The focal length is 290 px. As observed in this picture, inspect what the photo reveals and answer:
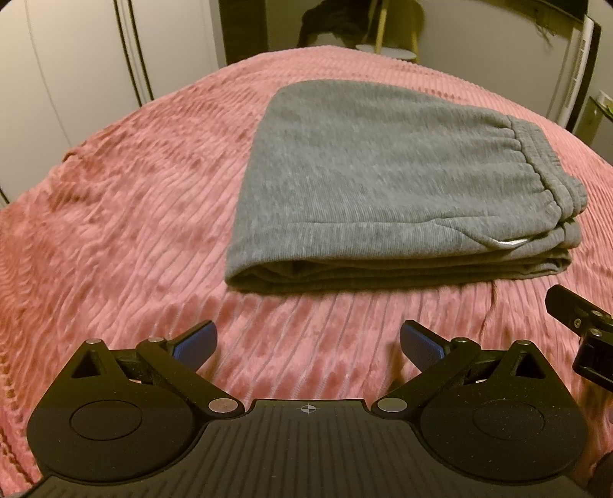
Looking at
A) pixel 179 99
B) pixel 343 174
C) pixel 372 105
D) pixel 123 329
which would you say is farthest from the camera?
pixel 179 99

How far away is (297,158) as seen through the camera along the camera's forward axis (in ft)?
0.772

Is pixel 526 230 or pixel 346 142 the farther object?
pixel 346 142

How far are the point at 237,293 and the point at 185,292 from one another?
0.136 feet

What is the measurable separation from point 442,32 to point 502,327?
2.167 m

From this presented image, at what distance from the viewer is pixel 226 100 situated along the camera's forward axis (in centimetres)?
40.6

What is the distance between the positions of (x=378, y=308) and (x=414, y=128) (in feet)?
0.641

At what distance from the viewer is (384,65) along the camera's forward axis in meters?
0.539

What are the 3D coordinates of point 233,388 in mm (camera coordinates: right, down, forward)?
(-45, 79, 159)

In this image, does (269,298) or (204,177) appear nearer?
(269,298)

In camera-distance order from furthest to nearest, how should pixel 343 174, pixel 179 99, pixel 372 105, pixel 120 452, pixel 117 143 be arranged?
pixel 179 99 → pixel 117 143 → pixel 372 105 → pixel 343 174 → pixel 120 452

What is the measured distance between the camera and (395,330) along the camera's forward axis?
18.3cm

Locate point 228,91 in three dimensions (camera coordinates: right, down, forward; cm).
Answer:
(-13.8, -29.6, 43.3)

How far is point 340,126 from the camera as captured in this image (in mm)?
268

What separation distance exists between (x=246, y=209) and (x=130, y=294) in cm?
11.8

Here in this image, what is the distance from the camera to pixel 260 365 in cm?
16.9

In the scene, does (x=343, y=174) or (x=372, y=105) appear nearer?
(x=343, y=174)

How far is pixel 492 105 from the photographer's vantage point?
43.8cm

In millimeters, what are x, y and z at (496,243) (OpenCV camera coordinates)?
(146, -12, 185)

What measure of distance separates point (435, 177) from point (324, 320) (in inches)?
5.96

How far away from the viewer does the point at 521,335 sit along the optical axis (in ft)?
0.570

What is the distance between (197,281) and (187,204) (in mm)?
95

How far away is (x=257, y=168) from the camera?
23.9cm
